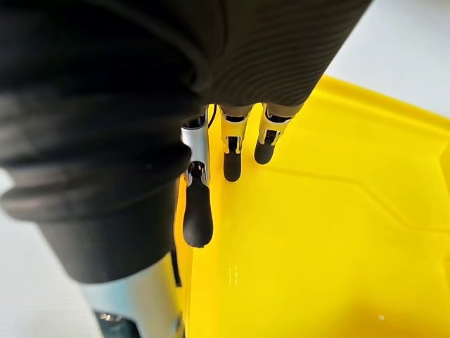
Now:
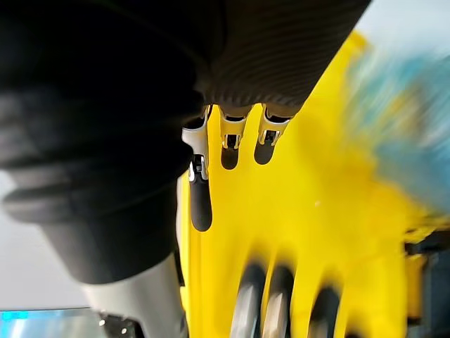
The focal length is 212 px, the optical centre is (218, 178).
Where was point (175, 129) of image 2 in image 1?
on the gripper
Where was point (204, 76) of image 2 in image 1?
on the gripper
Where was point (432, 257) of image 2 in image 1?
out of view
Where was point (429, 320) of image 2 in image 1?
out of view
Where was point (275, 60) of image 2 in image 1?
on the gripper
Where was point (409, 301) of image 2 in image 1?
out of view
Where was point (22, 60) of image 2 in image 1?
on the gripper
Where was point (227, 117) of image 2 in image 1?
on the gripper
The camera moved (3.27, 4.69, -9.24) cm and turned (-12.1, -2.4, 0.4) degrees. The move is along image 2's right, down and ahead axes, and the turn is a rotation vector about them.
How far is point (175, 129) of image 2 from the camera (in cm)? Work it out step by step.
In image 1: it moves with the camera, so can't triangulate
Depth by eye ≈ 5.9 cm
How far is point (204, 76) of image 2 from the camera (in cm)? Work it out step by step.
In image 1: it moves with the camera, so can't triangulate
Depth by eye ≈ 6.5 cm
